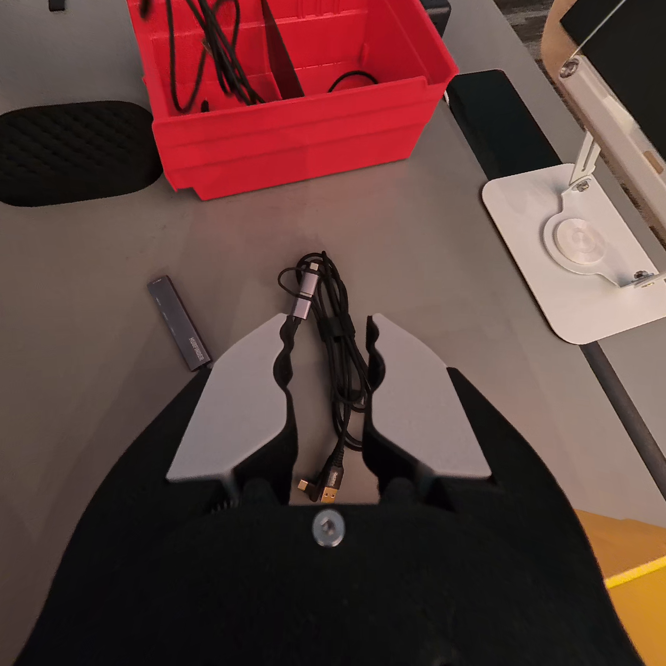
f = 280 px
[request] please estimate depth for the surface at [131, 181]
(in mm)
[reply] 313 mm from the camera.
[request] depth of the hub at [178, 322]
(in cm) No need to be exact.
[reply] Close to 28 cm.
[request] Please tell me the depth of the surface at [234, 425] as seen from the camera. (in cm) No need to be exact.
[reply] Around 7 cm.
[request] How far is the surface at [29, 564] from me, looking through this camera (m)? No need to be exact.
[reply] 0.22 m or so.
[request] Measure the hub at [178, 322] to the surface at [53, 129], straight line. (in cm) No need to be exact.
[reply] ~28 cm
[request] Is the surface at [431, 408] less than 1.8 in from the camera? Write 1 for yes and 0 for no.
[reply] 0
